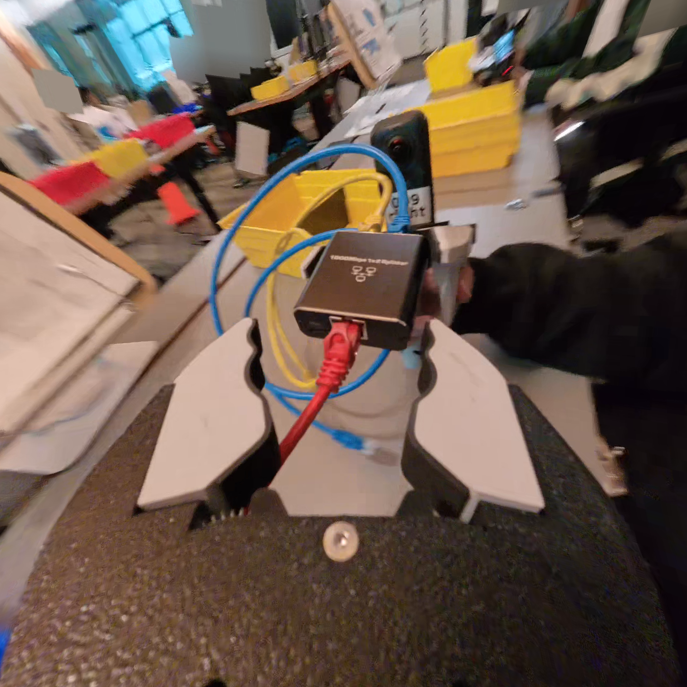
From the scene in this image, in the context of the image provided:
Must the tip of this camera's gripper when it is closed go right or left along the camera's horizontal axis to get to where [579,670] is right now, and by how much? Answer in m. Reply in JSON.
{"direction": "right", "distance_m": 0.031}

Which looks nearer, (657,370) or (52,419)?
(657,370)

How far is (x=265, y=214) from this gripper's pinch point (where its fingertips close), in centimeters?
55.3

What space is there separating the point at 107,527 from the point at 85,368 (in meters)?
0.422

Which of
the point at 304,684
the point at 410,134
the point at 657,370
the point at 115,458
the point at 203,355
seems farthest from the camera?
the point at 657,370

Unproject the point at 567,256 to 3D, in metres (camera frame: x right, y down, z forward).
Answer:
(0.214, -0.084, 0.276)

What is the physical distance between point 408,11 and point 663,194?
6.687 meters

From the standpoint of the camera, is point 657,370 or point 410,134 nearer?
point 410,134

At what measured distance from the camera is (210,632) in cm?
4.0

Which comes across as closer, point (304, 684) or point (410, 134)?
point (304, 684)

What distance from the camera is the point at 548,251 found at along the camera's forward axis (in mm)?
278

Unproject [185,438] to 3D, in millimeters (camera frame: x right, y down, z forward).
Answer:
(-39, 23, 71)

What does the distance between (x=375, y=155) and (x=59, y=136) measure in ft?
22.414

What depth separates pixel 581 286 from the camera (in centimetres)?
26.6

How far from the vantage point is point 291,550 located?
0.048 m

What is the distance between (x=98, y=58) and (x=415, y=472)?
7.369 meters

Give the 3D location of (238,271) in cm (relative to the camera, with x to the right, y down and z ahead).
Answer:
(-22.3, -15.3, 61.2)

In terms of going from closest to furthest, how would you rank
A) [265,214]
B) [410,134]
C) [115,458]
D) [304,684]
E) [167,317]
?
[304,684], [115,458], [410,134], [167,317], [265,214]

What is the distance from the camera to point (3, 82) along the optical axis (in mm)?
4112

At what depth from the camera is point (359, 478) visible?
0.912 feet

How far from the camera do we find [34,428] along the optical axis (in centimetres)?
43.3

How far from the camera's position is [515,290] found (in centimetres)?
26.8

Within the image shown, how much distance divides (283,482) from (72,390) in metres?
0.423

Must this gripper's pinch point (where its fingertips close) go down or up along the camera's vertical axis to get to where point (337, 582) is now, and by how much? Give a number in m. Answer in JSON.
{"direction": "down", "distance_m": 0.048}

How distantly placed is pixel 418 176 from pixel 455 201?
0.400 metres

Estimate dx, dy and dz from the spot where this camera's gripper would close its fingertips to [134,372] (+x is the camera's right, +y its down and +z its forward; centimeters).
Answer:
(-34.0, 5.8, 32.7)

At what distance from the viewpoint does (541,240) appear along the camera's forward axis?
1.409 feet
